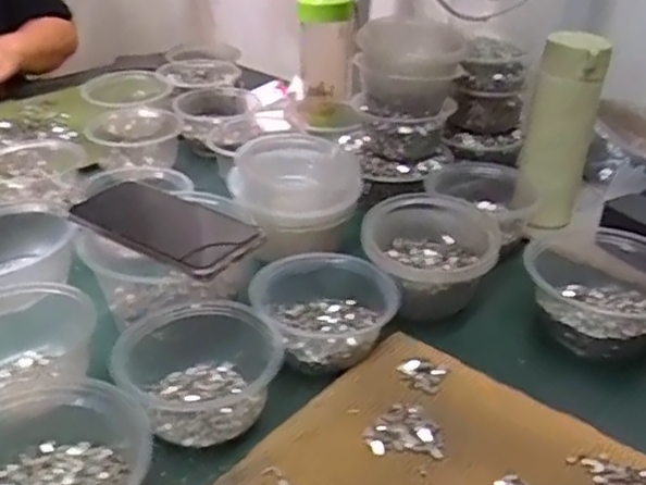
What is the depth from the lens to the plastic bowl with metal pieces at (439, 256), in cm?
62.0
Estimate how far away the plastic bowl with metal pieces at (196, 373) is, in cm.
49.3
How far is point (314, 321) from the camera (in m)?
0.541
